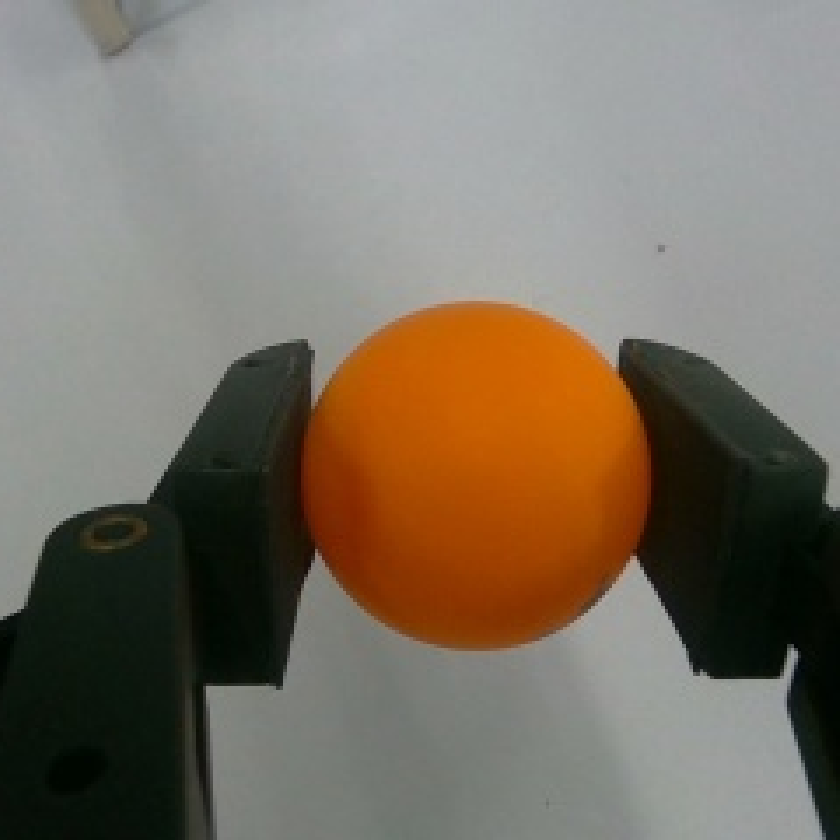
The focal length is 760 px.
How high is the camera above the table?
0.216 m
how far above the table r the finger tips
0.103 m
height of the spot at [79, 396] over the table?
0.000 m
